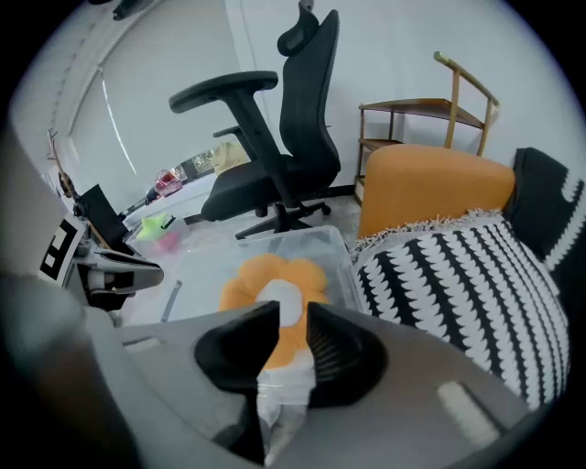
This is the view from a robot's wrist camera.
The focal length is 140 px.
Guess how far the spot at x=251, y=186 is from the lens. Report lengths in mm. 422
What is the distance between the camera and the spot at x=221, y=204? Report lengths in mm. 434
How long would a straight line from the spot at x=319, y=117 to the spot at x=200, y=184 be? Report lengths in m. 1.172
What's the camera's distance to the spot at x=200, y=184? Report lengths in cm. 109.0
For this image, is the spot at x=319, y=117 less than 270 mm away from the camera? No
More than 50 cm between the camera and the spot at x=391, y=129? Yes
